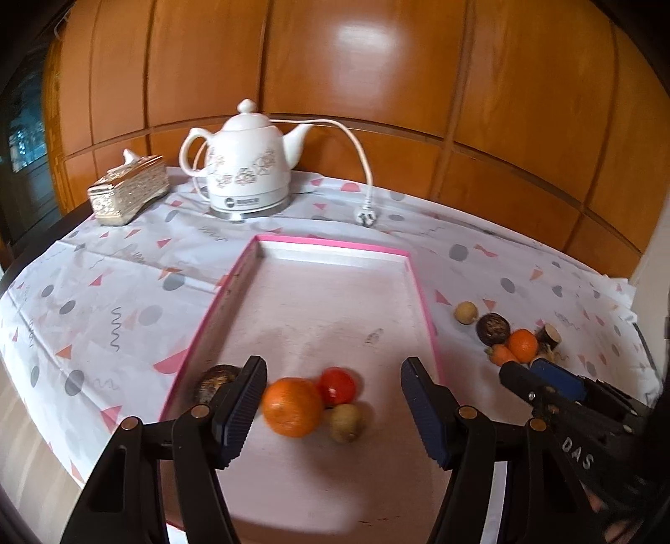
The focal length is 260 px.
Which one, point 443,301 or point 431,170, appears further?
point 431,170

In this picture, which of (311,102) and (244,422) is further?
(311,102)

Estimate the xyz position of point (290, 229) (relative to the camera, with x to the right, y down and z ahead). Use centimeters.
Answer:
(-5.9, -8.7, 35.3)

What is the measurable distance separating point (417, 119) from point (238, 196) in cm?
34.8

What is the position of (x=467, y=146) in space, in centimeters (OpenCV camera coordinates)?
(26.1, -28.1, 39.0)

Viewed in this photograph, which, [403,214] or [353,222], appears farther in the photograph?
[403,214]

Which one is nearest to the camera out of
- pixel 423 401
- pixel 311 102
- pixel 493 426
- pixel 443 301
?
pixel 493 426

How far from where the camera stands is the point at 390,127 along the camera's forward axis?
406 mm

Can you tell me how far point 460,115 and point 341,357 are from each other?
46.7 centimetres

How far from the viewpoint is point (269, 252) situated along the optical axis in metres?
0.303

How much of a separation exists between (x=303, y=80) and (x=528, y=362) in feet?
1.884

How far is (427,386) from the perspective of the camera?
90 mm

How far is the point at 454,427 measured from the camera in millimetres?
68

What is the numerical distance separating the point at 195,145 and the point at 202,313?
500 mm

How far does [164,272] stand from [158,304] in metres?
0.056

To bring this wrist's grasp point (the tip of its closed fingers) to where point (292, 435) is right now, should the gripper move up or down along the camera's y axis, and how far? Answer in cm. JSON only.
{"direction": "down", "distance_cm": 5.3}

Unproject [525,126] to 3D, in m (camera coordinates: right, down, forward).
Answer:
(0.373, -0.321, 0.313)

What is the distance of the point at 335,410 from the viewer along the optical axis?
0.500 feet

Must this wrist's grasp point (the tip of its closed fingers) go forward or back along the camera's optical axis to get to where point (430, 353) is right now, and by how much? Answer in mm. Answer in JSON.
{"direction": "forward", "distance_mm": 65}

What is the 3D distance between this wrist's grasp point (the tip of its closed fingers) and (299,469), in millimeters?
83

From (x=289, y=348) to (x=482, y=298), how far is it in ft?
0.842

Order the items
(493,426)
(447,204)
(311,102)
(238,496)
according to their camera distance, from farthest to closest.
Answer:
1. (447,204)
2. (311,102)
3. (238,496)
4. (493,426)

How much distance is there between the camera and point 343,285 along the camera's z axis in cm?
27.9

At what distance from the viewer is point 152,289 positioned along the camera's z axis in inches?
9.83

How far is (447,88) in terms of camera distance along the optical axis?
32.3 centimetres

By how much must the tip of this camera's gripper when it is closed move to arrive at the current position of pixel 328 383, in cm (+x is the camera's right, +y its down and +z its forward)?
(-0.3, 2.7, 3.5)

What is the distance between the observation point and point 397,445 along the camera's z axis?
155 mm
